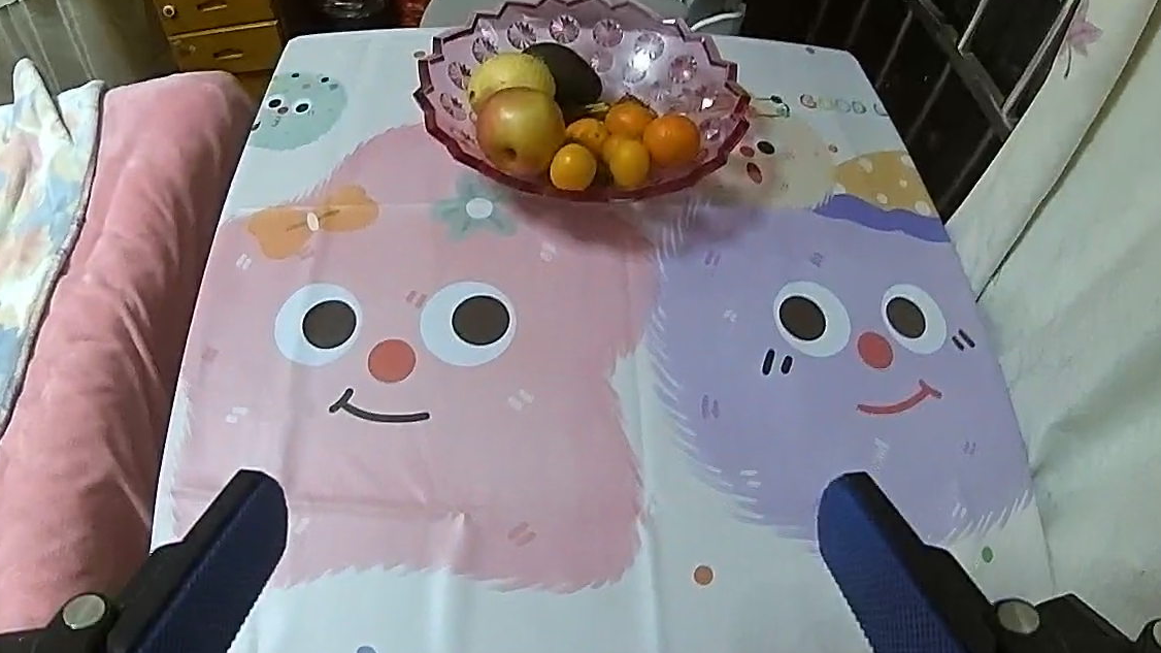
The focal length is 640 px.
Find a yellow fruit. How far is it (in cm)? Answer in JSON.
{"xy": [510, 76], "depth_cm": 48.1}
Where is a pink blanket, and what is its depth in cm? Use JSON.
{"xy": [65, 322], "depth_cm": 57.5}
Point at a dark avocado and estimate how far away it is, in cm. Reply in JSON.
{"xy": [565, 74], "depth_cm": 53.5}
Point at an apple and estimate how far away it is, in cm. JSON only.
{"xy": [519, 131], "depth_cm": 43.5}
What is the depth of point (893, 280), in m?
0.491
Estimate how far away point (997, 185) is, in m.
0.435
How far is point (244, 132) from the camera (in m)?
0.835
